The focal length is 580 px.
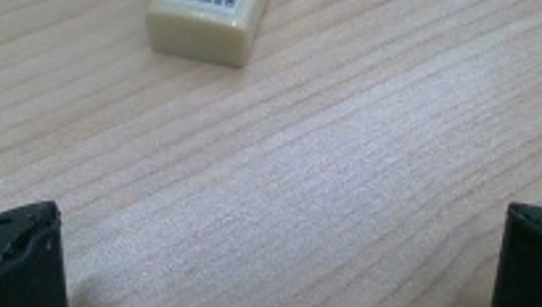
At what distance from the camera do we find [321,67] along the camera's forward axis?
0.137 metres

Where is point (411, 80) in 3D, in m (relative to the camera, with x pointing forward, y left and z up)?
(0.136, -0.032, 0.016)

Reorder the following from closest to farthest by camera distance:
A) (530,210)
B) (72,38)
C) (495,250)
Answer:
(530,210), (495,250), (72,38)

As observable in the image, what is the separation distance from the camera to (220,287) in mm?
105

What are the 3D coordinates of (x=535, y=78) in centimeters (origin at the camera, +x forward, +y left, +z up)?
(13.9, -6.0, 1.7)

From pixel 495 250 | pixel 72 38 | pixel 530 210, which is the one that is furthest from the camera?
pixel 72 38

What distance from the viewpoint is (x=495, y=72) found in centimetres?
13.9

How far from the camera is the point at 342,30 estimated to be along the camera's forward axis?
0.470ft

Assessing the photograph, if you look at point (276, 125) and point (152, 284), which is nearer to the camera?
point (152, 284)

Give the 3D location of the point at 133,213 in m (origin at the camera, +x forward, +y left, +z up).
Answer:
(0.112, 0.027, -0.012)

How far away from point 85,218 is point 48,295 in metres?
0.032

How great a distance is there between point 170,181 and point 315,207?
0.030m

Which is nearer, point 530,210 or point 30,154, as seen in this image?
point 530,210

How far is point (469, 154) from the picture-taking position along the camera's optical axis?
0.413ft

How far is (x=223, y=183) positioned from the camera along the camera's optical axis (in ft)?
0.385

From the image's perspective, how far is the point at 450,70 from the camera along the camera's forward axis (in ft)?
0.454

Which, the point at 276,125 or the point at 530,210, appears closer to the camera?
the point at 530,210

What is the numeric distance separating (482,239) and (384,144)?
2.8cm

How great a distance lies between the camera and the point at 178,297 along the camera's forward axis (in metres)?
0.103

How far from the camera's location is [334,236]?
11.3 centimetres

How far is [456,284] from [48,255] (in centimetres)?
7.4

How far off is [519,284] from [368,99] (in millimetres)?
58
